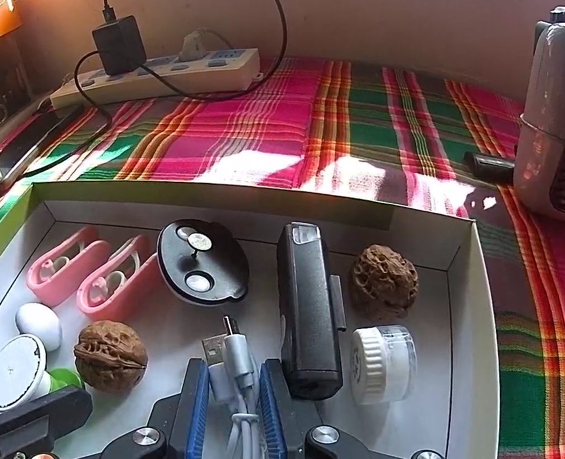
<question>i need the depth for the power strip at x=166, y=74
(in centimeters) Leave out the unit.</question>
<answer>31.3</answer>
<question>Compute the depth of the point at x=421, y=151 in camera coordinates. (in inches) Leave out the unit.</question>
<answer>9.4</answer>
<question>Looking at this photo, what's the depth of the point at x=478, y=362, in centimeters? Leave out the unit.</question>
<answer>10.1</answer>
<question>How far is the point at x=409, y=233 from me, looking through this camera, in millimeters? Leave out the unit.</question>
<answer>145</answer>
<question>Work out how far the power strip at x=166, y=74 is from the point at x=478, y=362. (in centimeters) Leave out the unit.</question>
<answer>34.7</answer>
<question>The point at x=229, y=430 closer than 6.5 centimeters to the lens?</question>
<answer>No</answer>
